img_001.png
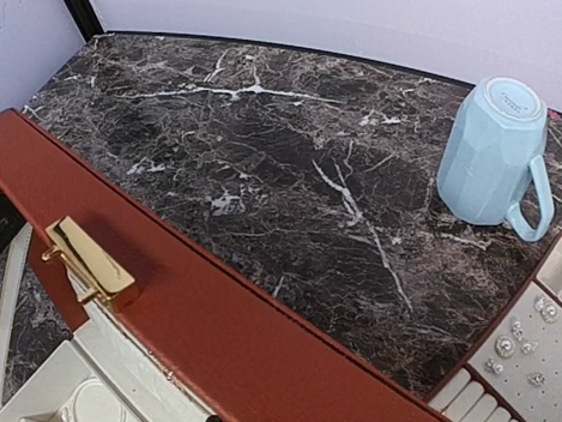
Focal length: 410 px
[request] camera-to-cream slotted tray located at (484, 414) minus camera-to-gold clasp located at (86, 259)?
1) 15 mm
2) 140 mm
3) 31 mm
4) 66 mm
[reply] 2)
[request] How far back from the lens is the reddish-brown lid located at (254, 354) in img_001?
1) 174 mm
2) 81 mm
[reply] 2)
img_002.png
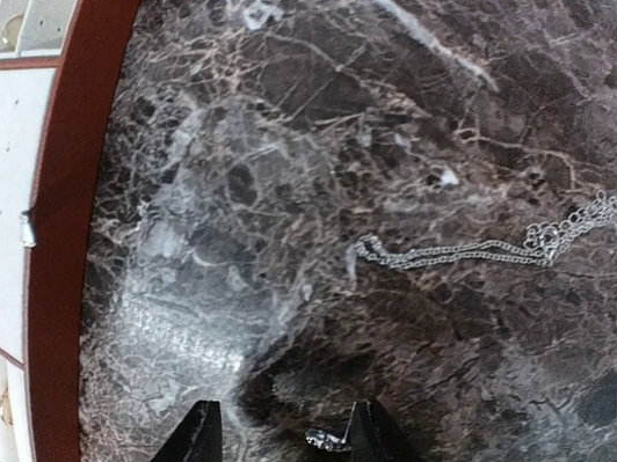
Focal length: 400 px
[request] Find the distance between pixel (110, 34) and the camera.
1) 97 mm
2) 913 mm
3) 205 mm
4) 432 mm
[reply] 1)
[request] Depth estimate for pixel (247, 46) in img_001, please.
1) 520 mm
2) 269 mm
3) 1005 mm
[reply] 1)
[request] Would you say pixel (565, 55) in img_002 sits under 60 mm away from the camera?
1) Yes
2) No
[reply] 2)
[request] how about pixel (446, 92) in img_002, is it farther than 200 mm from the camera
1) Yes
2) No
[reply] 2)
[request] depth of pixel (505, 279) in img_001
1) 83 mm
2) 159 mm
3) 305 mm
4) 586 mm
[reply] 3)
